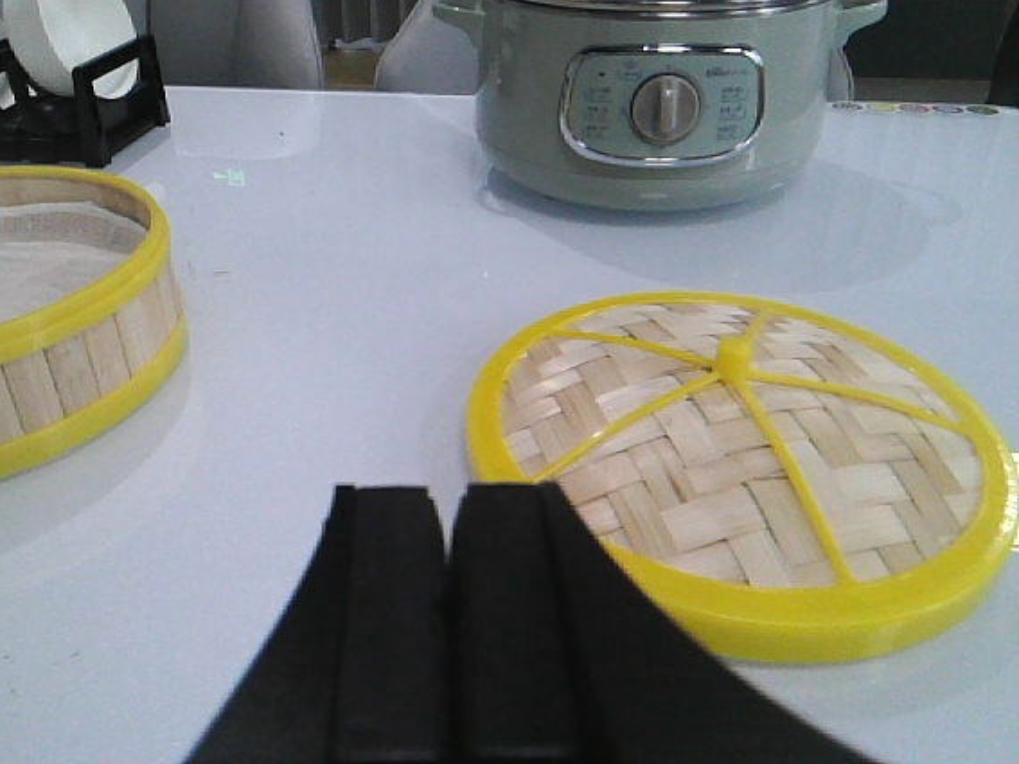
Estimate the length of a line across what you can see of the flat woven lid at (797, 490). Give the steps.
Physical size ~ 21.5 cm
Edge pixels: (555, 315), (967, 613)
Apparent size = sqrt((967 - 555)**2 + (613 - 315)**2) = 508 px
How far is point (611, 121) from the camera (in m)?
0.54
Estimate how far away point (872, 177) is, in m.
0.66
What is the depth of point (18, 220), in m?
0.53
